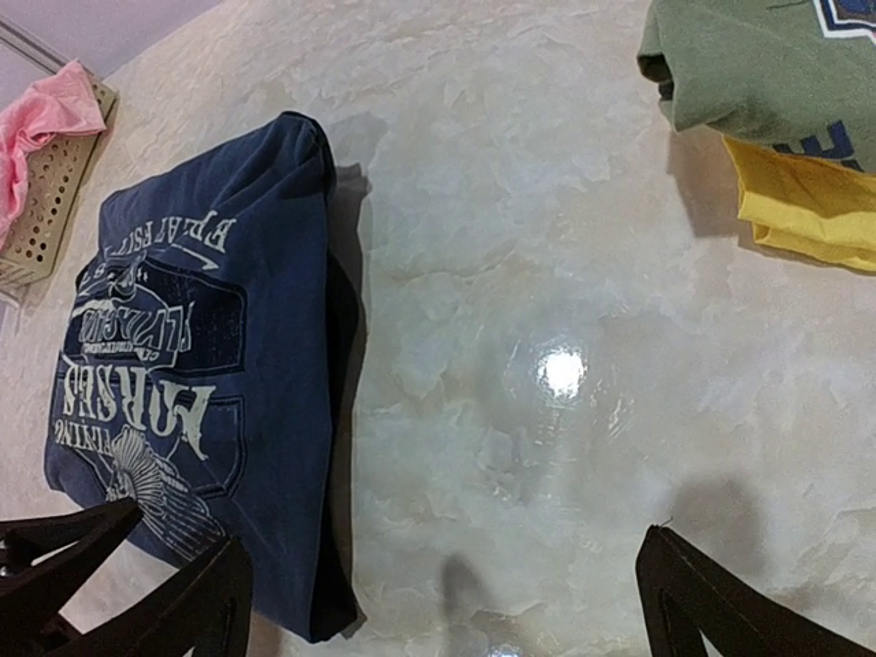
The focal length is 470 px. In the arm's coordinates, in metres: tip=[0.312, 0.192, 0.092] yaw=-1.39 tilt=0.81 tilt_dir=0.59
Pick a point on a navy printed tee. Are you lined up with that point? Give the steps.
Navy printed tee: at (205, 352)
Where the gripper would land, going straight down: (529, 520)
Offset right in the picture ≈ -0.144 m
Offset up in the picture ≈ 0.074 m
Picture right, in the arm's axes = (cos(yaw), sin(yaw)) = (cos(-1.39), sin(-1.39)) = (0.180, -0.984)
Picture up, in the arm's axes = (-sin(yaw), cos(yaw)) = (0.984, 0.180)
Move = offset right × picture right + offset up × picture up = -0.144 × (0.180, -0.984) + 0.074 × (0.984, 0.180) = (0.047, 0.155) m
New position = tip + move = (0.312, 0.192) + (0.047, 0.155) = (0.359, 0.347) m
Length of the move = √(0.047² + 0.155²) = 0.162 m
Lined up (within 0.02 m)? 0.162 ≥ 0.02, so no
